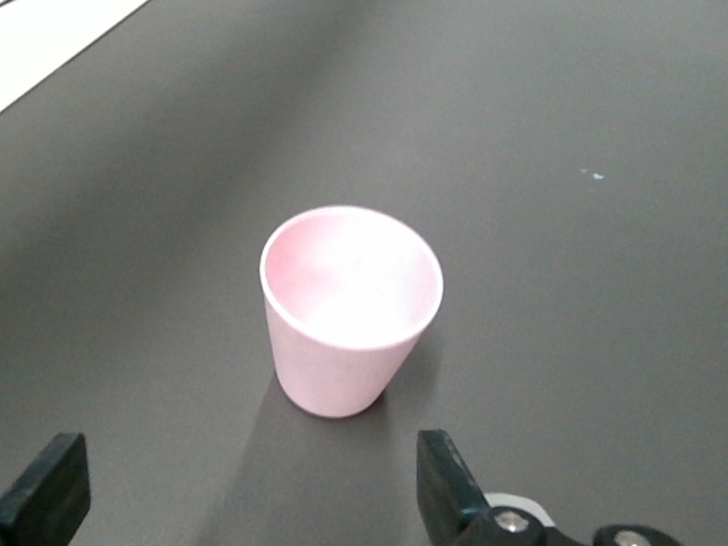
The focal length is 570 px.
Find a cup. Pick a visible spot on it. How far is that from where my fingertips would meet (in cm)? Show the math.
Where the fingertips would meet: at (255, 469), depth ≈ 16.4 cm
Cup: at (352, 285), depth ≈ 28.1 cm
Ahead = object depth − fingertip depth = 28.1 − 16.4 = 11.7 cm
Right of the fingertips ≈ 4.1 cm
Down from the fingertips ≈ -4.8 cm
Straight-line distance = √(ahead² + right² + down²) = √(11.7² + 4.1² + (-4.8)²) = 13.3 cm
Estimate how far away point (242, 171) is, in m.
0.40
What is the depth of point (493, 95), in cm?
48.4
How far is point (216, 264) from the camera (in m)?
0.34
